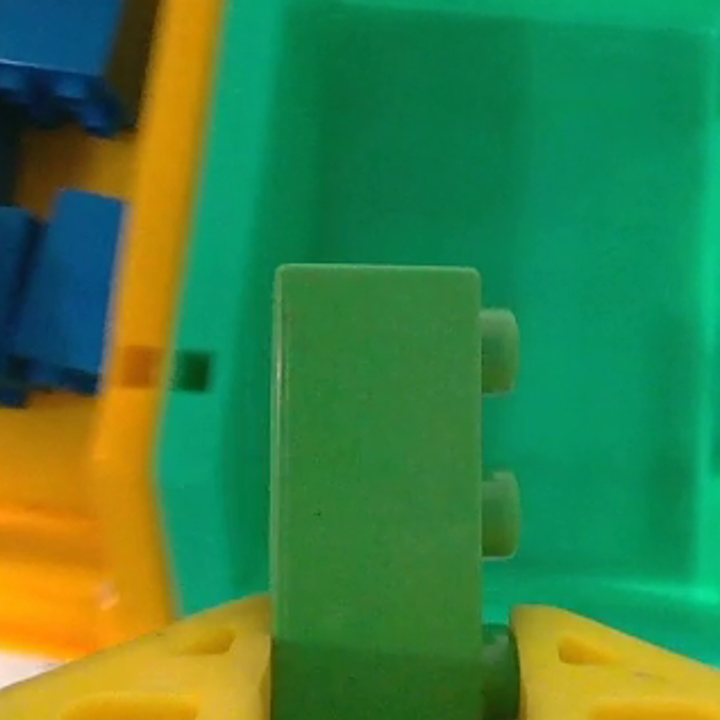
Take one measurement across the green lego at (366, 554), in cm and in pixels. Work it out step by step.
Physical span ≈ 1.9 cm
Edges: (271, 554), (484, 554)
Apparent span = 484 - 271 = 213 px
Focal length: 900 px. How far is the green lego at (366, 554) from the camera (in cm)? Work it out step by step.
Distance from the camera = focal length * physical span / apparent span = 900 * 1.9 / 213 = 8.0 cm
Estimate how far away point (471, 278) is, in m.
0.08
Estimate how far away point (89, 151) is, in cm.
23.4
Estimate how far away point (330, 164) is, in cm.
22.9
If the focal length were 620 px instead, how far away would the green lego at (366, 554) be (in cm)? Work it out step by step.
Distance from the camera = focal length * physical span / apparent span = 620 * 1.9 / 213 = 5.5 cm
